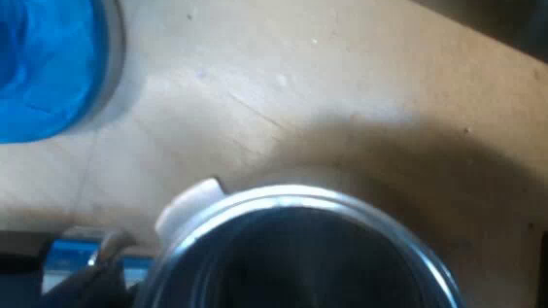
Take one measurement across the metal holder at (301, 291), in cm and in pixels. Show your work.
True size ≈ 5.6 cm
Opposite edges: (145, 278), (453, 278)
Size in pixels = 453 - 145 = 308 px
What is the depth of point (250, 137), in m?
0.136
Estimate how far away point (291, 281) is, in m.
0.125
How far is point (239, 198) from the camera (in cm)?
10.7
